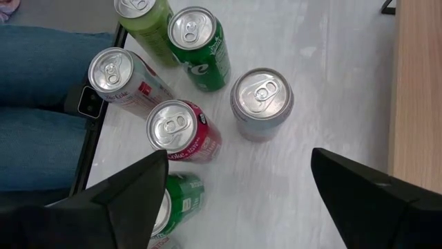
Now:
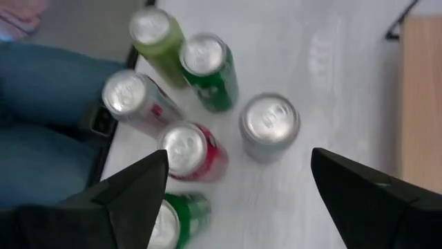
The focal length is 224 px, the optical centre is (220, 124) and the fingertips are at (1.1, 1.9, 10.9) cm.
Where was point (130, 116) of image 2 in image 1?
[118, 95]
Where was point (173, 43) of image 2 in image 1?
[160, 18]
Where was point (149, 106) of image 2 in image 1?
[137, 85]
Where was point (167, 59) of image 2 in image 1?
[155, 35]
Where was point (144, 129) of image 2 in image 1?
[133, 109]
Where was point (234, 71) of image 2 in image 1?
[225, 46]
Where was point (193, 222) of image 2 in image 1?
[186, 201]
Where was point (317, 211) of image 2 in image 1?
[310, 191]
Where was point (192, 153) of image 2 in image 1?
[183, 131]
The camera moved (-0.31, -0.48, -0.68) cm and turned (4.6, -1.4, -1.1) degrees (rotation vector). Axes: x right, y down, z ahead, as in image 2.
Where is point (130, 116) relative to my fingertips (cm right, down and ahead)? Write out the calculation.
In image 1: (118, 95)
Lens distortion: small
Without the rotation = (118, 95) rotated by (-4.6, 1.4, 1.1) degrees = (126, 111)
Disparity in y = 111 - 116 = -5 px, too small to triangulate
Depth: about 25.7 cm
Right of the camera = (x - centre x) * depth / focal length = (130 - 220) * 25.7 / 224 = -10.3 cm
Down from the camera = (y - centre y) * depth / focal length = (116 - 124) * 25.7 / 224 = -0.9 cm
Offset = (right, down, depth) - fingertips = (-10.3, -0.9, 25.7) - (1.1, 1.9, 10.9) = (-11.4, -2.8, 14.8) cm
Between the fingers? no
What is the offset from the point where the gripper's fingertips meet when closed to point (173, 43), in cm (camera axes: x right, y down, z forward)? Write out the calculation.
In image 1: (160, 18)
Lens distortion: small
Without the rotation = (160, 18) rotated by (-4.6, 1.4, 1.1) degrees = (170, 39)
Disparity in y = 39 - 43 = -4 px, too small to triangulate
Depth: about 28.8 cm
Right of the camera = (x - centre x) * depth / focal length = (173 - 220) * 28.8 / 224 = -6.0 cm
Down from the camera = (y - centre y) * depth / focal length = (43 - 124) * 28.8 / 224 = -10.4 cm
Offset = (right, down, depth) - fingertips = (-6.0, -10.4, 28.8) - (1.1, 1.9, 10.9) = (-7.1, -12.3, 17.9) cm
Between the fingers? no
